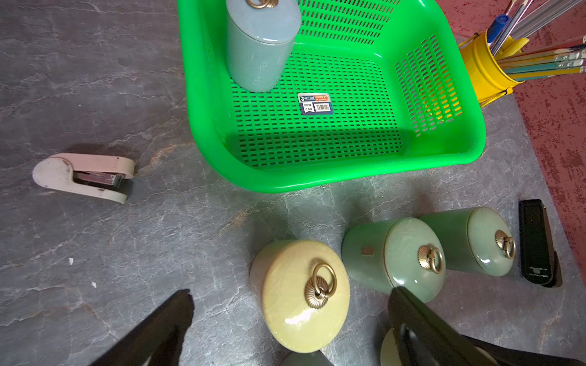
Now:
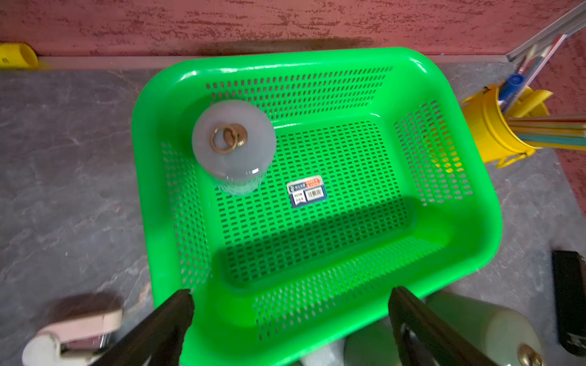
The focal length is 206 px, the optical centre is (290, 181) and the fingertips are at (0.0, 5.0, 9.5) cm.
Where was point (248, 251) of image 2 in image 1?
[259, 141]
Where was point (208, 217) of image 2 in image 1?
[224, 103]
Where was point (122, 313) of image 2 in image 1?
[134, 167]
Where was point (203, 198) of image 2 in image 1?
[220, 85]
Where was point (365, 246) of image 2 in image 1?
[364, 160]
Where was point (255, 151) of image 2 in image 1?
[283, 19]
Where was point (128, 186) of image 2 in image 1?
[146, 60]
